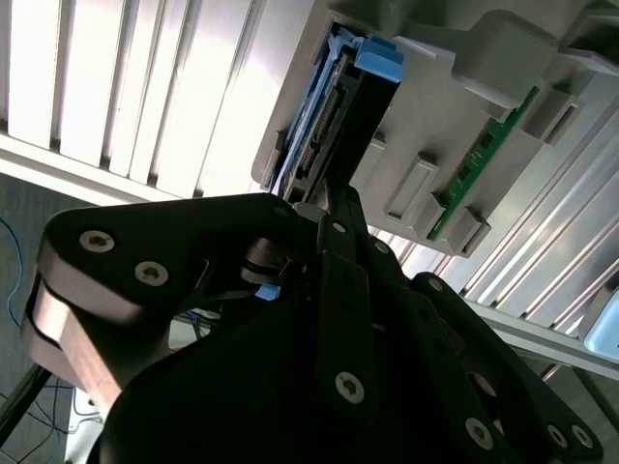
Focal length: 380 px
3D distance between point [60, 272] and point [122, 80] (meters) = 0.262
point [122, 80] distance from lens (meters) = 0.285
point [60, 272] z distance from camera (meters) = 0.072
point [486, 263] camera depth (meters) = 0.371
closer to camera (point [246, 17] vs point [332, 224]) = point [332, 224]
